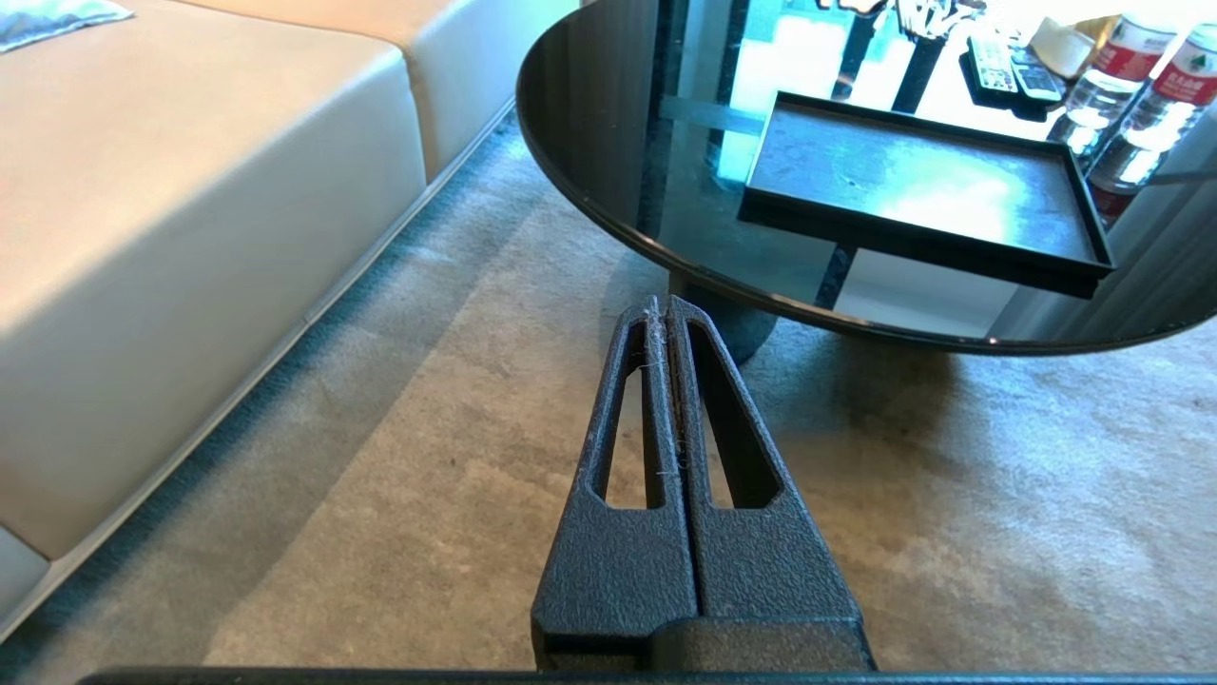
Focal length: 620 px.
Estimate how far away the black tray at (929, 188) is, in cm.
63.6
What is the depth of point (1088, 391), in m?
1.069
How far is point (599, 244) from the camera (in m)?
1.282
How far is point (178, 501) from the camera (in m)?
0.867
